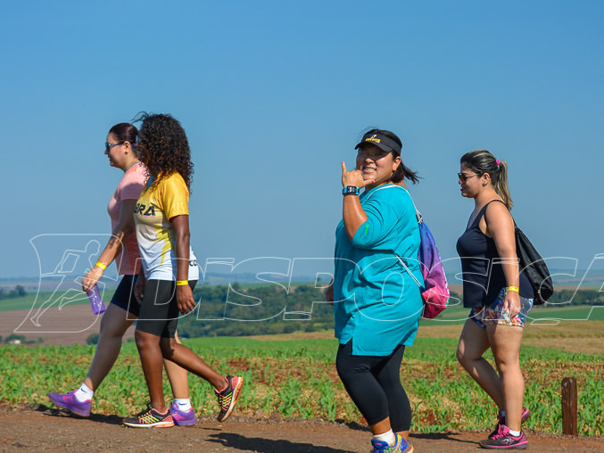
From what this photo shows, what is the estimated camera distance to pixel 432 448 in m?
5.65

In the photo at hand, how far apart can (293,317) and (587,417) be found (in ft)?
10.2

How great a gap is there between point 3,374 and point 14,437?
4.57 metres

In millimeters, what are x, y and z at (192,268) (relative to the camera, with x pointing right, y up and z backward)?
(-807, -315, -5986)

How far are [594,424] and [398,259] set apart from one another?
4.02 metres

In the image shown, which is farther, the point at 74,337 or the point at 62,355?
the point at 74,337

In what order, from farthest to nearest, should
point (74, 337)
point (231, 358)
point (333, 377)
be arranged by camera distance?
point (74, 337)
point (231, 358)
point (333, 377)

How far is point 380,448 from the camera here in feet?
15.1

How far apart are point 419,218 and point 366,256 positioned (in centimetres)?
51

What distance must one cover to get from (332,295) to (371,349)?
0.57m

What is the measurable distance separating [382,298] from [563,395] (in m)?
3.34

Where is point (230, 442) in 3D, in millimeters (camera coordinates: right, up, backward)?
(-516, -1567, -5811)

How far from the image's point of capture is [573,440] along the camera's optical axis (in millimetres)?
6527

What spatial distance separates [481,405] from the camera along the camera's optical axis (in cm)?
830

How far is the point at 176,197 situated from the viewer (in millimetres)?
6022

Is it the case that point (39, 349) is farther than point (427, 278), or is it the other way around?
point (39, 349)

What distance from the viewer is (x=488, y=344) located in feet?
19.0

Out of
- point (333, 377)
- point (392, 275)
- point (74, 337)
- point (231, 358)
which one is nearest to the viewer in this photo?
point (392, 275)

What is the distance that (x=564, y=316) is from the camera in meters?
26.9

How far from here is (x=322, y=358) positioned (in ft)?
45.1

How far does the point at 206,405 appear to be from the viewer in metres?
8.34

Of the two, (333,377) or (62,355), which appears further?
(62,355)

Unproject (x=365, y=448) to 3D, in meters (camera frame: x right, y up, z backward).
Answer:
(0.47, -1.63, -5.84)
